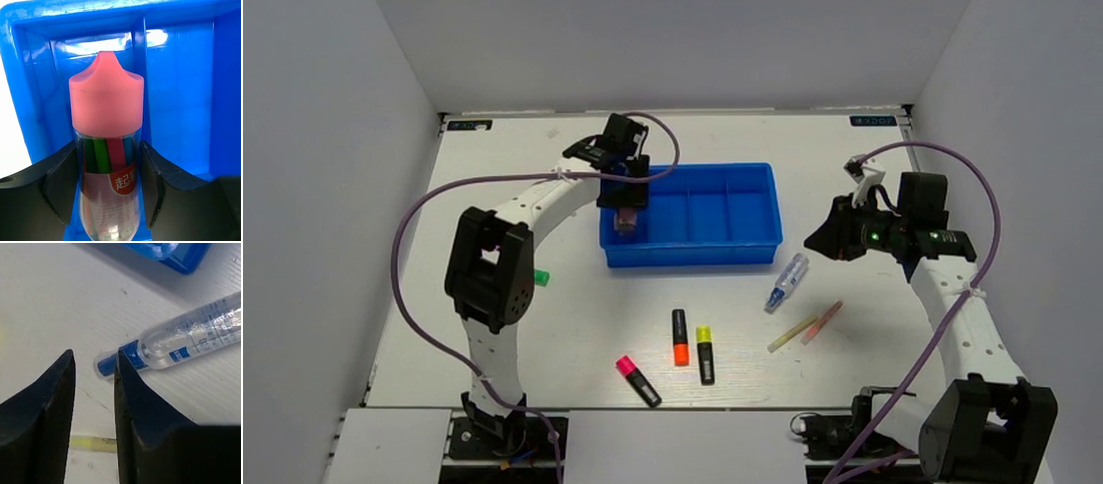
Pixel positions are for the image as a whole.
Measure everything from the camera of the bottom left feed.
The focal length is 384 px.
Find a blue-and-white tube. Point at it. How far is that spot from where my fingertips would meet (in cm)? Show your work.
Where the fingertips would meet: at (94, 359), depth ~ 14.9 cm
Blue-and-white tube: at (194, 335), depth ~ 26.7 cm
Ahead = object depth - fingertip depth = 26.7 - 14.9 = 11.8 cm
Right of the fingertips ~ 6.5 cm
Down from the fingertips ~ -0.4 cm
Straight-line distance = sqrt(ahead**2 + right**2 + down**2) = sqrt(11.8**2 + 6.5**2 + (-0.4)**2) = 13.5 cm
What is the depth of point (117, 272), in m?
0.326
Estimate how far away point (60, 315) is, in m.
0.346
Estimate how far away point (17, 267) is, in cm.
36.8
